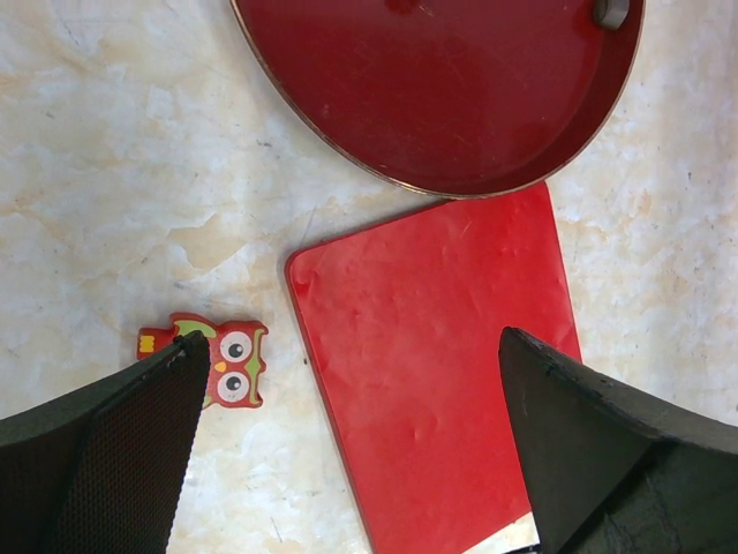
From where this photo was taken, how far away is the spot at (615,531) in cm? 8.5cm
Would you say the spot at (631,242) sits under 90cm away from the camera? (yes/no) yes
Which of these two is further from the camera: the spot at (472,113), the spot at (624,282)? the spot at (624,282)
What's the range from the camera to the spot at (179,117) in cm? 27.1cm
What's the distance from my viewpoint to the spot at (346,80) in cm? 30.4cm
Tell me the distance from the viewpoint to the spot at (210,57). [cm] 27.5cm
